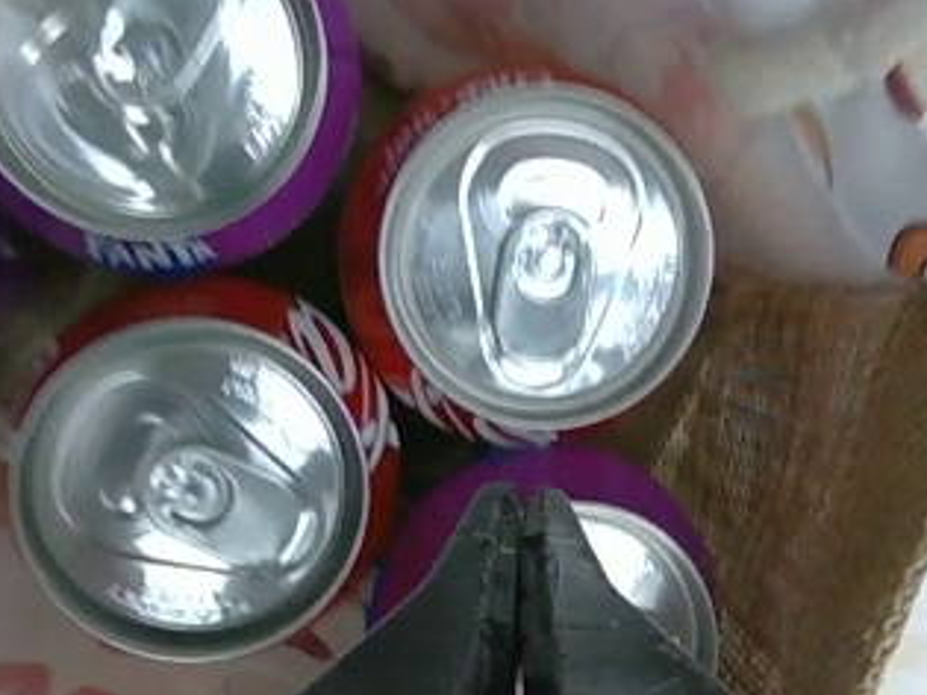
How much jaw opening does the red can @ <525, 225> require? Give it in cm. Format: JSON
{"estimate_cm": 6.1}
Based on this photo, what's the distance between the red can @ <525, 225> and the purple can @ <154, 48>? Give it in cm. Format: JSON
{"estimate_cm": 6.2}
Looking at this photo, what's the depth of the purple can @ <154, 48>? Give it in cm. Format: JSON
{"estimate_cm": 17.3}
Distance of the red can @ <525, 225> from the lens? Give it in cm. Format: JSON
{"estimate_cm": 18.3}
